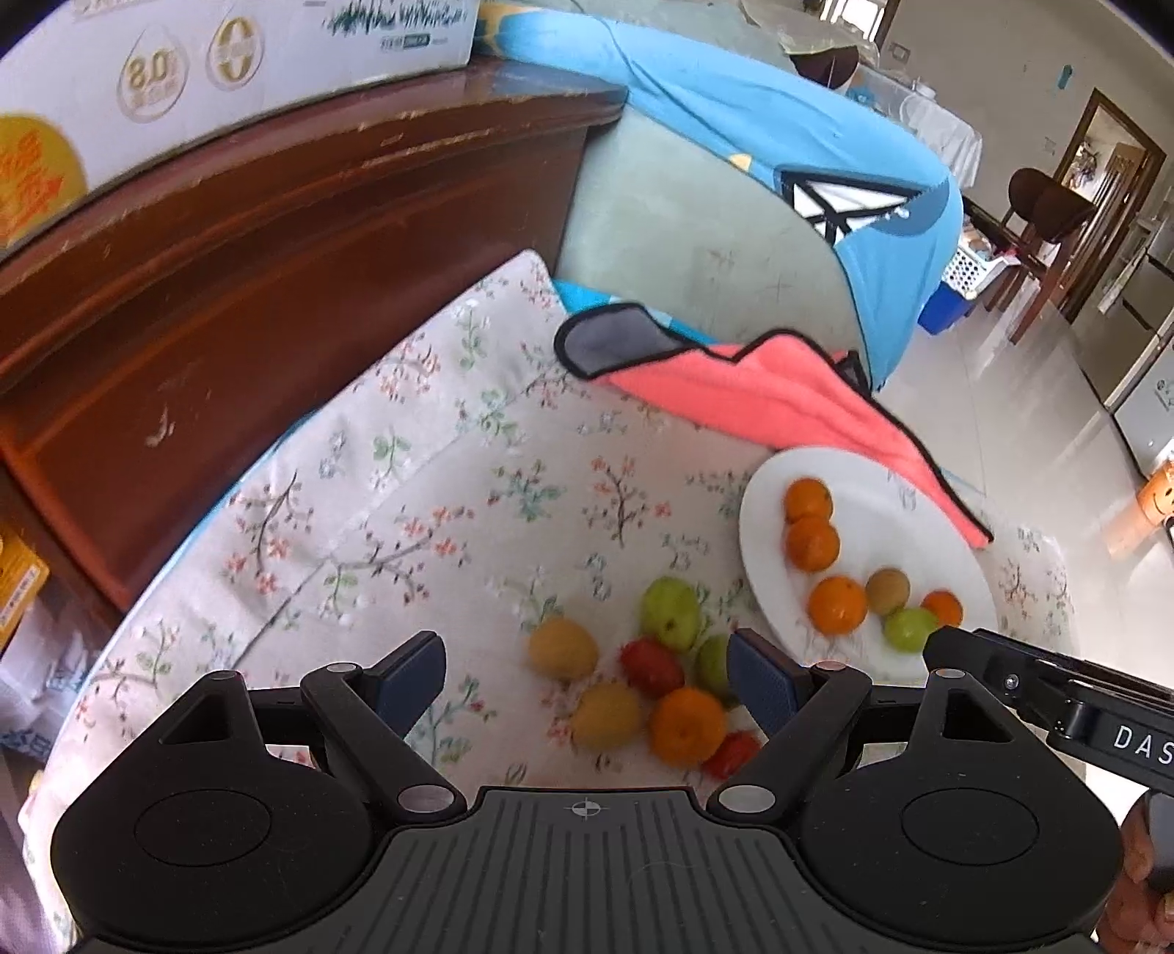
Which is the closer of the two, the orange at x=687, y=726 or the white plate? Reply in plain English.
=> The orange is in front.
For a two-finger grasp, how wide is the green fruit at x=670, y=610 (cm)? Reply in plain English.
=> Approximately 3.0 cm.
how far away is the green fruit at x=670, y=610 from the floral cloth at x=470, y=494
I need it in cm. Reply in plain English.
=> Approximately 12.1 cm.
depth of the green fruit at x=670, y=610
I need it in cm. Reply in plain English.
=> 24.5 cm, roughly.
